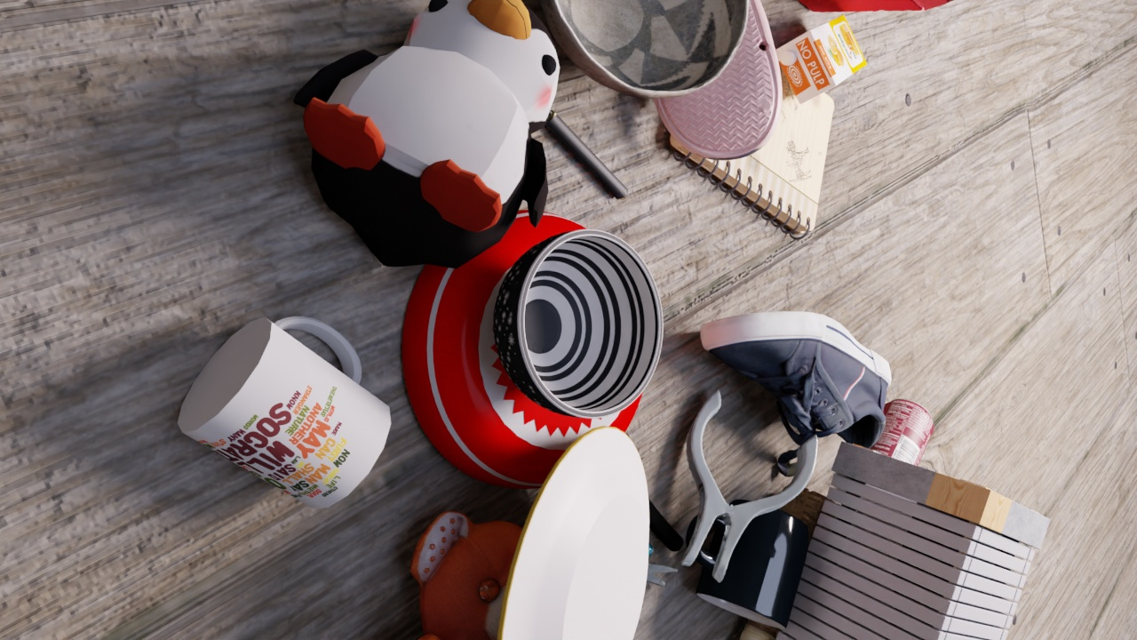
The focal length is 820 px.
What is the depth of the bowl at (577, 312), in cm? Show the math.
Edges: (582, 229), (583, 418)
Real span across the line of sight ~ 12.5 cm
Span in pixels = sqrt((583 - 582)**2 + (418 - 229)**2) = 189 px
Distance = focal length * real span / span in pixels = 820 * 12.5 / 189 = 54.2 cm
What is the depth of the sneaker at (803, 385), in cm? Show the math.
Edges: (744, 314), (871, 446)
Real span across the line of sight ~ 17.8 cm
Span in pixels = sqrt((871 - 744)**2 + (446 - 314)**2) = 183 px
Distance = focal length * real span / span in pixels = 820 * 17.8 / 183 = 79.8 cm
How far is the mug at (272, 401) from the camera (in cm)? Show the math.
Edges: (212, 355), (381, 454)
Real span across the line of sight ~ 11.5 cm
Span in pixels = sqrt((381 - 212)**2 + (454 - 355)**2) = 196 px
Distance = focal length * real span / span in pixels = 820 * 11.5 / 196 = 48.1 cm
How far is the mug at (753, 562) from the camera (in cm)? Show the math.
Edges: (780, 509), (748, 620)
Real span across the line of sight ~ 10.6 cm
Span in pixels = sqrt((780 - 748)**2 + (620 - 509)**2) = 116 px
Distance = focal length * real span / span in pixels = 820 * 10.6 / 116 = 74.9 cm
